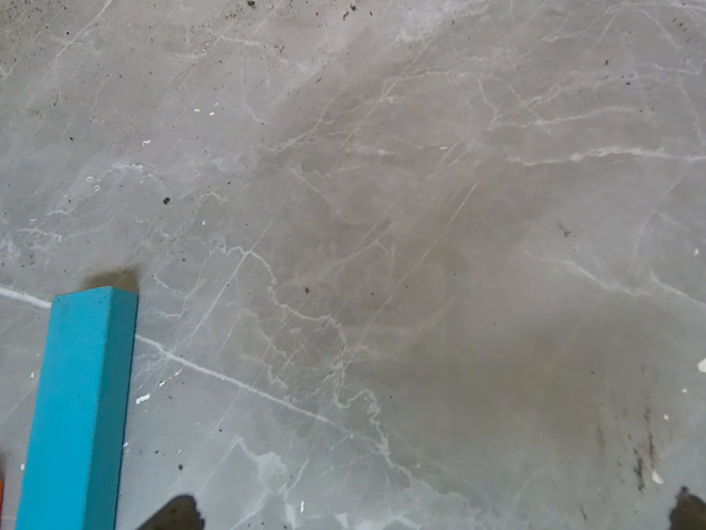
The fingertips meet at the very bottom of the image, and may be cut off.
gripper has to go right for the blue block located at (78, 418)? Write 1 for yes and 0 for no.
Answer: 0
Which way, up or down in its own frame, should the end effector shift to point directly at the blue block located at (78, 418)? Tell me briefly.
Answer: Shift down.
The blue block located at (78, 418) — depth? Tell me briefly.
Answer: Around 0.180 m.
